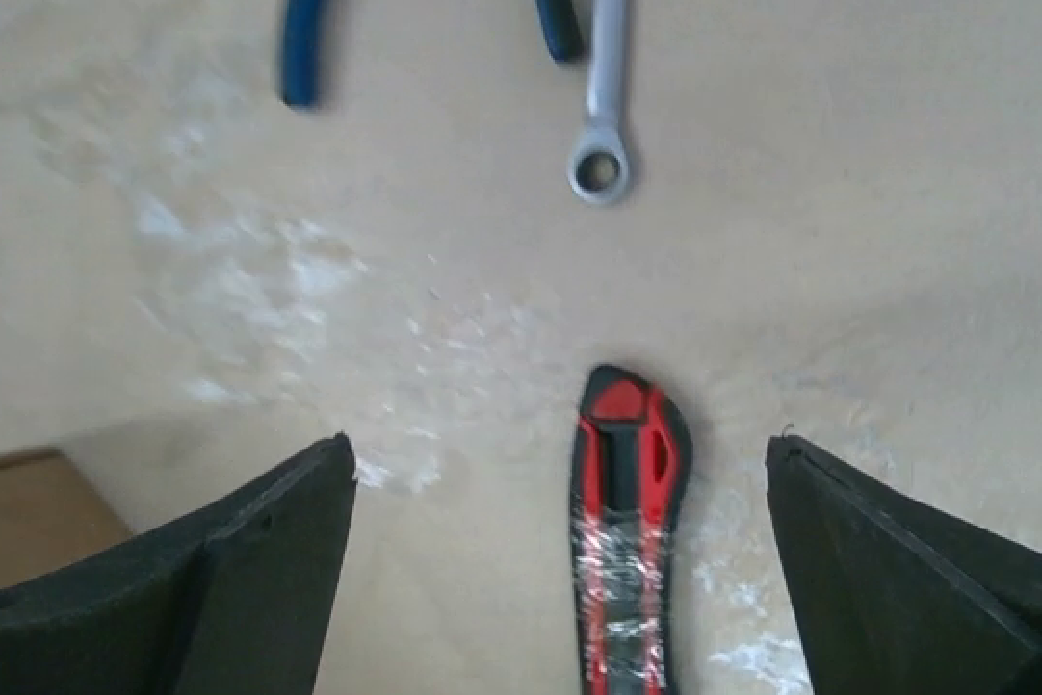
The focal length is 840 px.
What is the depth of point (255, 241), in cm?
32.2
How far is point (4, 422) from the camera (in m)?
0.34
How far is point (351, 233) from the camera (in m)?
0.31
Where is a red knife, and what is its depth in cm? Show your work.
Pixel: (628, 568)
Opposite edges: (572, 550), (670, 554)
Size in the image = sqrt((670 - 572)^2 + (554 - 550)^2) = 98 px
Actual size ≈ 3.2 cm
Depth = focal length * actual size / size in the image = 840 * 3.2 / 98 = 27.4 cm
